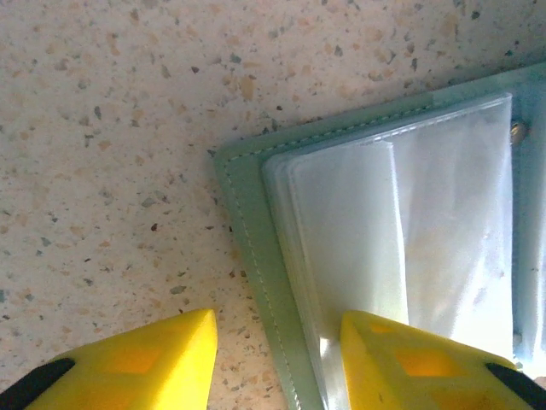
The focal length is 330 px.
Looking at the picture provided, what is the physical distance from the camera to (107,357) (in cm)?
6.6

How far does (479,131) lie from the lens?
89mm

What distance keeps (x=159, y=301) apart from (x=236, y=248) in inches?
1.09

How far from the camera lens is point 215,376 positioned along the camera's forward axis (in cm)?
10.7

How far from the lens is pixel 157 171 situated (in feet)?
0.282

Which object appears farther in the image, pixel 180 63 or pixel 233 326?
pixel 233 326

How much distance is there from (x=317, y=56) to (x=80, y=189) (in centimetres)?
6.9

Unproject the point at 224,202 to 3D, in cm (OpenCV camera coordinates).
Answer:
(-1.3, -0.1, 9.1)

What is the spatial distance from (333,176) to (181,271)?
50 mm

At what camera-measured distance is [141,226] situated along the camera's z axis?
9.0cm

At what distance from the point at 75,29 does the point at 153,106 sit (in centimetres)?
2.3

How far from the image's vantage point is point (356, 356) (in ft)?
0.253

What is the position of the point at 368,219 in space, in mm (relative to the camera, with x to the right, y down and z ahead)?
(25, 4, 87)

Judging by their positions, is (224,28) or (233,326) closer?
(224,28)

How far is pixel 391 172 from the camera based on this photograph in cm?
8.6

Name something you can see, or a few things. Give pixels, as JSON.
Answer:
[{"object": "clear sleeves", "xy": [409, 239]}]

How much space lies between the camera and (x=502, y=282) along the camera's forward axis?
106 mm
